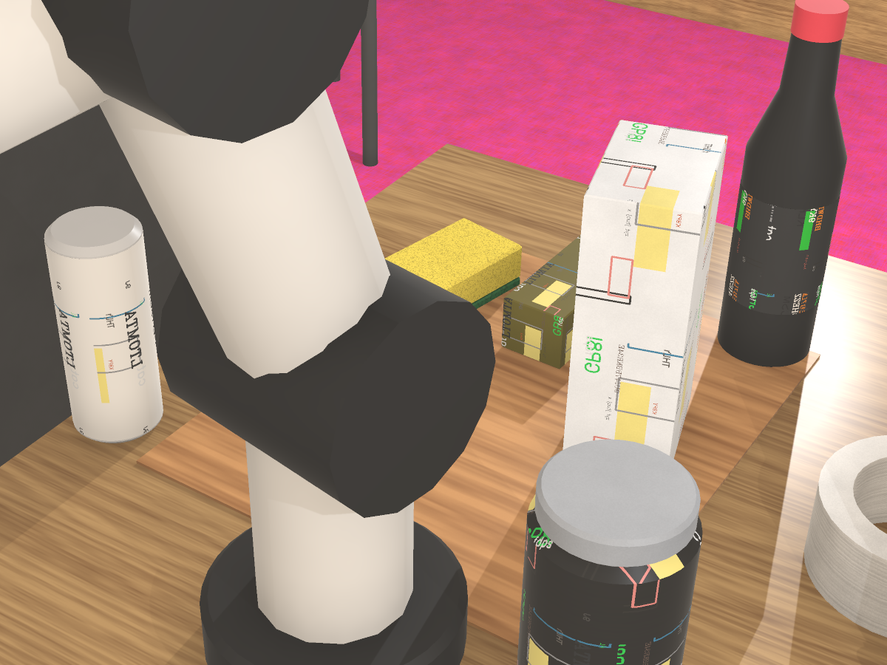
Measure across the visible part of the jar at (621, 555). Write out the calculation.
Real span ~ 7.3 cm
Opposite edges: (525, 549), (698, 561)
Span in the image = sqrt((698 - 525)**2 + (561 - 549)**2) = 173 px
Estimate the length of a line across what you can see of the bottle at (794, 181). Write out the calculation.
Real span ~ 5.9 cm
Opposite edges: (742, 171), (840, 190)
Span in the image = sqrt((840 - 742)**2 + (190 - 171)**2) = 100 px
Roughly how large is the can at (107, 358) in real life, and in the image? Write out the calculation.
Real span ~ 13.9 cm
Opposite edges: (90, 207), (117, 443)
Span in the image = sqrt((117 - 90)**2 + (443 - 207)**2) = 238 px
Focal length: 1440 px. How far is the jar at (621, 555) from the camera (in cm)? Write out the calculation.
Depth = focal length * real span / span in the image = 1440 * 7.3 / 173 = 60.8 cm
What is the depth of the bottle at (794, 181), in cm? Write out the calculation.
Depth = focal length * real span / span in the image = 1440 * 5.9 / 100 = 85.0 cm
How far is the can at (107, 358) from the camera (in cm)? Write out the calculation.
Depth = focal length * real span / span in the image = 1440 * 13.9 / 238 = 84.1 cm
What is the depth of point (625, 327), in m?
0.76
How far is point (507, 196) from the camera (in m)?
1.10
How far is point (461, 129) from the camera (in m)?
2.77
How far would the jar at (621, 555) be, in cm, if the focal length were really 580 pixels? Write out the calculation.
Depth = focal length * real span / span in the image = 580 * 7.3 / 173 = 24.5 cm
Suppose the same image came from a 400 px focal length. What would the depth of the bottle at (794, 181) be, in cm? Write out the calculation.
Depth = focal length * real span / span in the image = 400 * 5.9 / 100 = 23.6 cm
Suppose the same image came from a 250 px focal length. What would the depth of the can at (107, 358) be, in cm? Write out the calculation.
Depth = focal length * real span / span in the image = 250 * 13.9 / 238 = 14.6 cm
